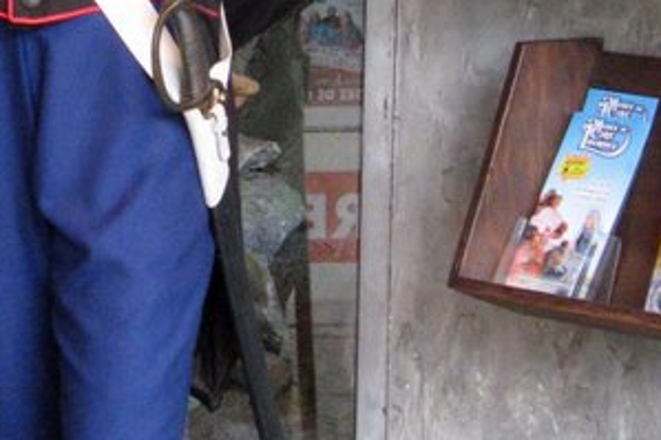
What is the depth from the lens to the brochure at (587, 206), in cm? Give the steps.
Opposite edges: (622, 92), (542, 295)
Real span across the line of sight ≈ 26.0 cm
Span in the image = sqrt((622 - 542)^2 + (295 - 92)^2) = 218 px
Focal length ≈ 2530 px
Depth = focal length * real span / span in the image = 2530 * 26.0 / 218 = 301.7 cm
